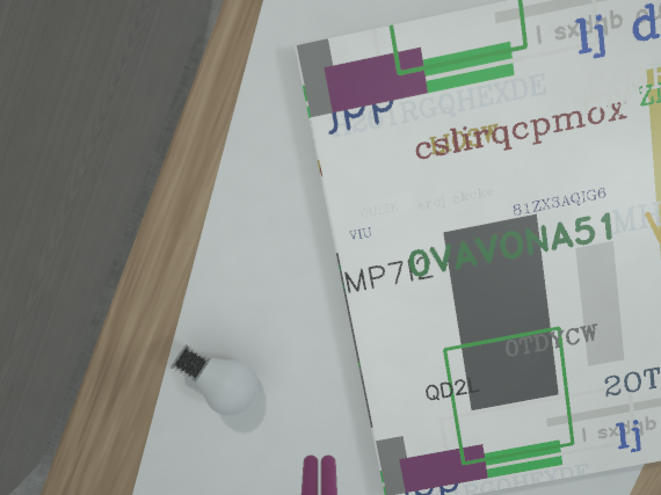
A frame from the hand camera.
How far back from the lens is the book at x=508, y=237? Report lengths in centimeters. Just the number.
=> 21.3
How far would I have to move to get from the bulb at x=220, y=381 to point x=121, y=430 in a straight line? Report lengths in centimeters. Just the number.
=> 7.8
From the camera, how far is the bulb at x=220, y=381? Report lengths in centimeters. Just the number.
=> 21.2
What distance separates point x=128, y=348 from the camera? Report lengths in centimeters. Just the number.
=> 23.5
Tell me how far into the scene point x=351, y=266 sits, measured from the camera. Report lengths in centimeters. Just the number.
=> 21.5
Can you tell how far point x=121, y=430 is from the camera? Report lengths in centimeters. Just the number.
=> 24.3
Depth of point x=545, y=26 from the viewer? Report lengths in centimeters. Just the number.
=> 19.7
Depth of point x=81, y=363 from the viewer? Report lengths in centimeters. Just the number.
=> 120.0
